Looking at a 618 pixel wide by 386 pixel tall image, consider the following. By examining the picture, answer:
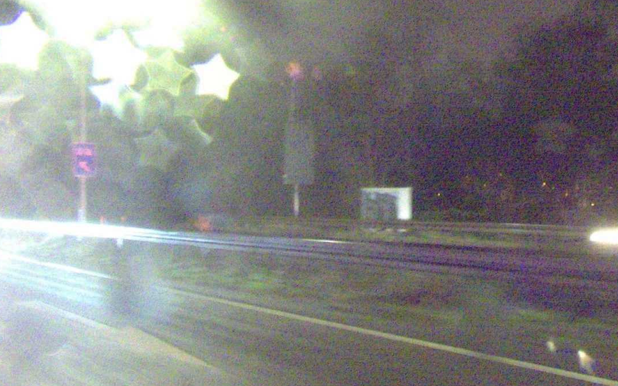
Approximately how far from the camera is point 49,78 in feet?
53.5

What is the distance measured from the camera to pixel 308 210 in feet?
115

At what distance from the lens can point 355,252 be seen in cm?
820

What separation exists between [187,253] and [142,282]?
3415 mm

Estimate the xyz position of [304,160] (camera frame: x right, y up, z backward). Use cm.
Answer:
(-12, 159, -2900)

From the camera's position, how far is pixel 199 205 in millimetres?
42029

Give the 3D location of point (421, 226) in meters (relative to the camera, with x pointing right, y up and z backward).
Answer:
(4.12, -1.18, -20.50)

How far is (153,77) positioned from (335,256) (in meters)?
46.3

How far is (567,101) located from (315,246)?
28372mm

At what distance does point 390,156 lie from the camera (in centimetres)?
2683

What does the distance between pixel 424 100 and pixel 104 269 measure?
890 inches

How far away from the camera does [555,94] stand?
3181 cm

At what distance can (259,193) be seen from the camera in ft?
116

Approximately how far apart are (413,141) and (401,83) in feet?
15.8

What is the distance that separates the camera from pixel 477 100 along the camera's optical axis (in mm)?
38144

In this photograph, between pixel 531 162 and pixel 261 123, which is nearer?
pixel 531 162

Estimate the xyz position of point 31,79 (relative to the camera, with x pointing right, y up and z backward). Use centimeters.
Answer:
(-717, 291, -1614)

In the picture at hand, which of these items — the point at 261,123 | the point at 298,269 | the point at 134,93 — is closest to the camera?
the point at 298,269

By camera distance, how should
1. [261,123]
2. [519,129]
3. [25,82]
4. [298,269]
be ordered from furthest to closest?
[261,123] > [519,129] > [25,82] > [298,269]

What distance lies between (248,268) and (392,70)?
58.6ft

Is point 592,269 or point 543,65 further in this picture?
point 543,65

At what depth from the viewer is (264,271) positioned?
10318 millimetres

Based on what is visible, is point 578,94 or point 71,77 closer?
point 71,77
